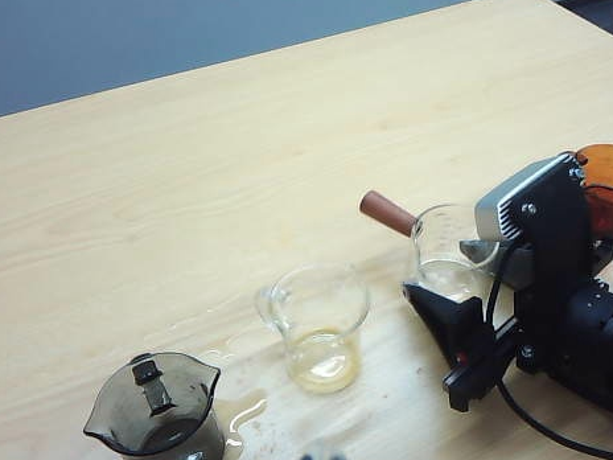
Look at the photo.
- Would the cup at pixel (317, 304) make it through a 10 centimeters-wide passage?
= Yes
- How far off is the cup at pixel (317, 304) from whoever took this picture? Measure in cm.
= 43.1
- What's the length of the vector from the reddish-brown handle nub at pixel (382, 209) to the cup at pixel (317, 304)? Measure in cm.
= 8.3
